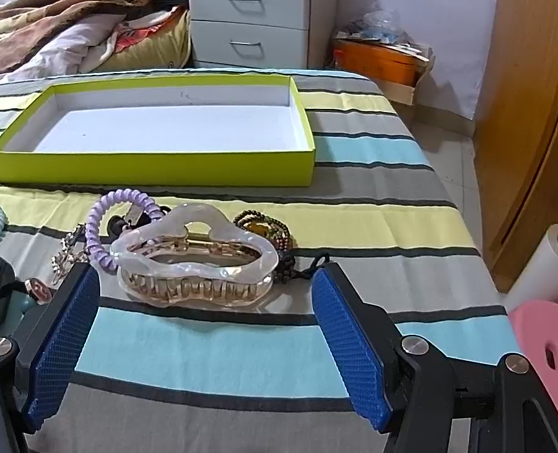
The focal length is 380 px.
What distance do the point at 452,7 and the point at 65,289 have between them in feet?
4.948

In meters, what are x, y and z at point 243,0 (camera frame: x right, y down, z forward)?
(-0.081, -0.644, 0.953)

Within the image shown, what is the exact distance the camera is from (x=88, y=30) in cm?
80.3

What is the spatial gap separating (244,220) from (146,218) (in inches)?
2.59

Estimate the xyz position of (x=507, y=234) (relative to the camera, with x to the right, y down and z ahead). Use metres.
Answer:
(0.539, 0.038, 0.778)

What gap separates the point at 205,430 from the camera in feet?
0.524

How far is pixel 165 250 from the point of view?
0.202 meters

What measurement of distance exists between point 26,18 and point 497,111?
1.541m

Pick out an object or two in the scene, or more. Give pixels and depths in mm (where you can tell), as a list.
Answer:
- beaded bracelet [268,231]
- empty lime-green box [156,166]: 273 mm
- purple coil hair tie [93,225]

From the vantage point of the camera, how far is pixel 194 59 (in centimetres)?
113.3

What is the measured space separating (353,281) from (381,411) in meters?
0.163

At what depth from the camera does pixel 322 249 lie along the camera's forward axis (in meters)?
0.252

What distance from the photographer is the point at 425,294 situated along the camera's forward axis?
228 mm

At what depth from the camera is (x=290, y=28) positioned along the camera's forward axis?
97.5cm

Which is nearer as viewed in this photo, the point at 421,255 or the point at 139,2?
the point at 421,255

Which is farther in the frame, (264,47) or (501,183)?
(264,47)

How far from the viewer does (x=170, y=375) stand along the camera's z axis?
17.9cm

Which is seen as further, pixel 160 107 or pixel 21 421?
pixel 160 107
